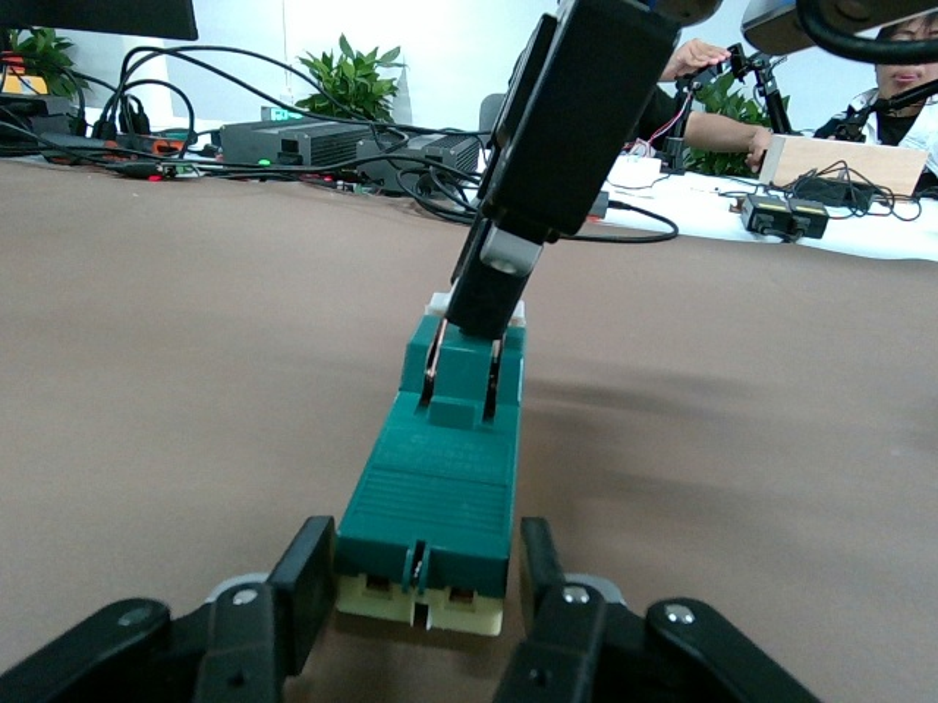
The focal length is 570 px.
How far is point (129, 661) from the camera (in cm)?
9.8
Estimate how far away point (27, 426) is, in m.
0.215
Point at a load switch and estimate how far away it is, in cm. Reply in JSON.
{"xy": [440, 484], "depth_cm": 15.7}
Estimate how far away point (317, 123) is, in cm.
79.3
